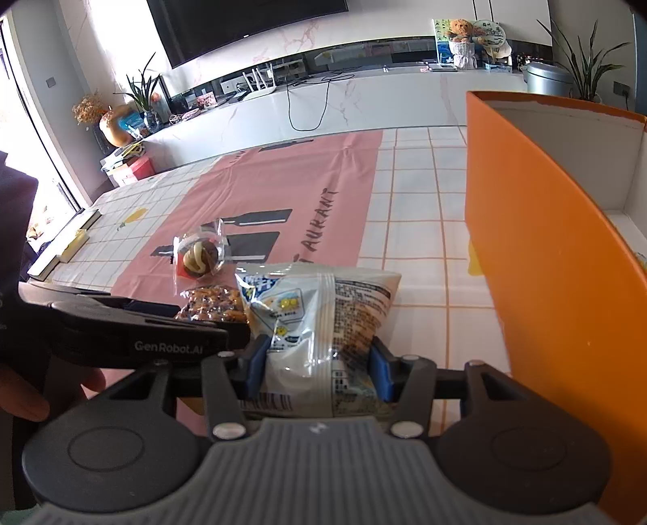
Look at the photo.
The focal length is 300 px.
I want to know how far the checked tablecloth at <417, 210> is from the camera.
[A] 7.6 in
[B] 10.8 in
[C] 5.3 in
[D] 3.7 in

[B] 10.8 in

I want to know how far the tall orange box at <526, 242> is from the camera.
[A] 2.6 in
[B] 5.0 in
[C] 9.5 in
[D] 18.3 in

[B] 5.0 in

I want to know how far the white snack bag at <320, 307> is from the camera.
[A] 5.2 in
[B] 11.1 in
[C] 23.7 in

[A] 5.2 in

